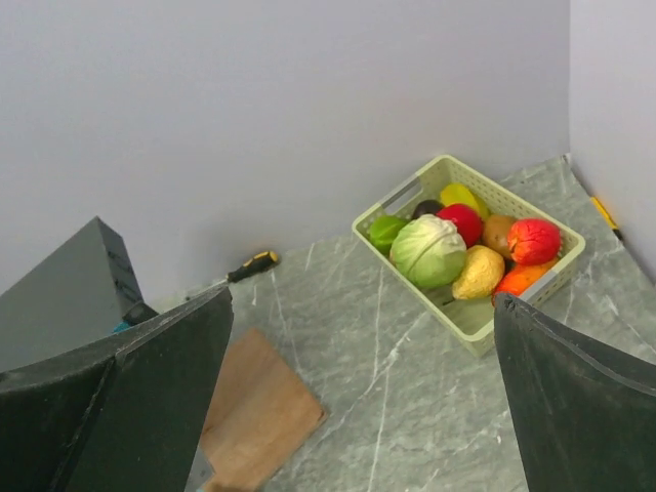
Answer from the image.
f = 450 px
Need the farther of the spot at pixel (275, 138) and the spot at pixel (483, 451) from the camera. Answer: The spot at pixel (275, 138).
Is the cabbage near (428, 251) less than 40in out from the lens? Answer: Yes.
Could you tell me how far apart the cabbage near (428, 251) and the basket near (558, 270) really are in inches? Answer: 6.5in.
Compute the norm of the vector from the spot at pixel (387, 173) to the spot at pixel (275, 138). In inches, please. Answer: 7.8in.
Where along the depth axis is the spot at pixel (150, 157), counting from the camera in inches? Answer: 27.7in.
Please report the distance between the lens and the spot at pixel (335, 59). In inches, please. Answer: 23.8in.
